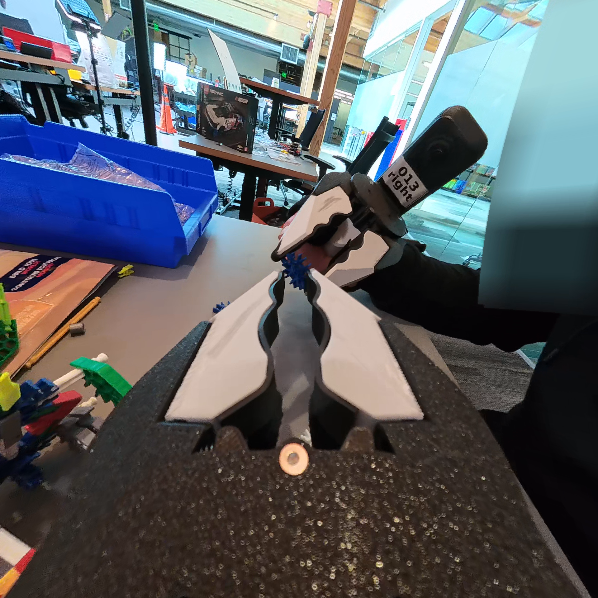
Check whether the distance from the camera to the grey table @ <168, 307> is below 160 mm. No
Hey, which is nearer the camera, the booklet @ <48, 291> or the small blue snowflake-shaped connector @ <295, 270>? Closer: the small blue snowflake-shaped connector
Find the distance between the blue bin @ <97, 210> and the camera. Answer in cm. I'd say 27.6 cm.
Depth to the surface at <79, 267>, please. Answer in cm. I'd say 26.7 cm.
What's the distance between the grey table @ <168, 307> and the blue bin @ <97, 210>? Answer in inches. Approximately 5.2 in.
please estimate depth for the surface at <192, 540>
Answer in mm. 41 mm or so.
